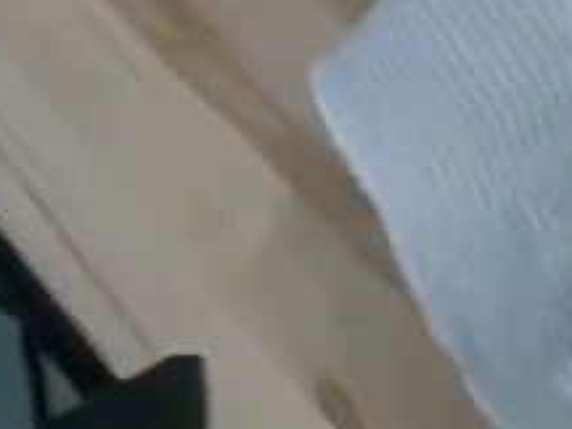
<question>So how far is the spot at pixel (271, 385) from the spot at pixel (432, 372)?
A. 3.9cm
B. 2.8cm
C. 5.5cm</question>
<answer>C. 5.5cm</answer>
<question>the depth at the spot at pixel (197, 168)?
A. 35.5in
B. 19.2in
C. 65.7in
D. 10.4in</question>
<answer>D. 10.4in</answer>
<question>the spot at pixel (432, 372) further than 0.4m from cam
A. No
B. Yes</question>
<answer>A. No</answer>
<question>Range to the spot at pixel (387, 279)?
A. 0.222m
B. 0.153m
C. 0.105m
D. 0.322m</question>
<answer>A. 0.222m</answer>
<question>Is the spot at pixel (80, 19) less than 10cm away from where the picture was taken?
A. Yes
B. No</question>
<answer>B. No</answer>
